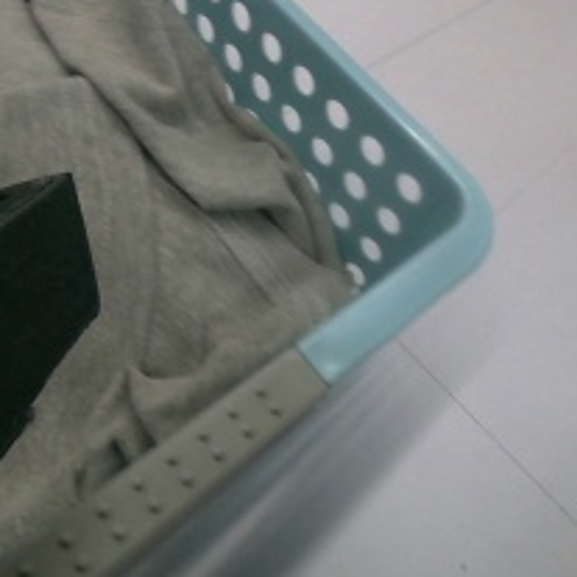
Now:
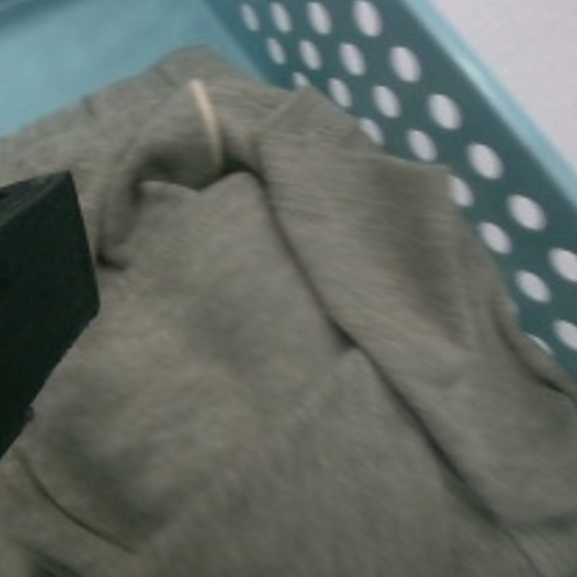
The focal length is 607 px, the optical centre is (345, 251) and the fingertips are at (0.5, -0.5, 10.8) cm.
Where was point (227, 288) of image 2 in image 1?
out of view
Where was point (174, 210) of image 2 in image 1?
out of view
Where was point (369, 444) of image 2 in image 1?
[79, 129]
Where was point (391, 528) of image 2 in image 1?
[95, 190]
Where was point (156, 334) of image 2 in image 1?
out of view
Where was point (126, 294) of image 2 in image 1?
out of view
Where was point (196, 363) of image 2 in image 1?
out of view
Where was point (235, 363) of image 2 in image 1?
out of view
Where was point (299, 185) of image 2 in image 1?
out of view
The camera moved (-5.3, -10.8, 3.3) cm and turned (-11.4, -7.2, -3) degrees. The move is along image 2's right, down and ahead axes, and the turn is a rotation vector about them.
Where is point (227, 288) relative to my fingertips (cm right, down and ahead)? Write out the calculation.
Match in image 1: out of view, so can't triangulate
Depth ≈ 13.6 cm
Right of the camera = (x − centre x) × depth ÷ focal length = (227 − 345) × 13.6 ÷ 607 = -2.6 cm
Down from the camera = (y − centre y) × depth ÷ focal length = (288 − 251) × 13.6 ÷ 607 = 0.8 cm
From the fingertips = (right, down, depth) − fingertips = (-2.6, 0.8, 13.6) − (0.5, -0.5, 10.8) = (-3.1, 1.3, 2.8) cm
Between the fingers? no
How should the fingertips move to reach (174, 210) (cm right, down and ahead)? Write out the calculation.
Match in image 1: out of view, so can't triangulate
Depth ≈ 14.5 cm
Right of the camera = (x − centre x) × depth ÷ focal length = (174 − 345) × 14.5 ÷ 607 = -4.1 cm
Down from the camera = (y − centre y) × depth ÷ focal length = (210 − 251) × 14.5 ÷ 607 = -1.0 cm
From the fingertips = (right, down, depth) − fingertips = (-4.1, -1.0, 14.5) − (0.5, -0.5, 10.8) = (-4.6, -0.5, 3.7) cm
Between the fingers? no
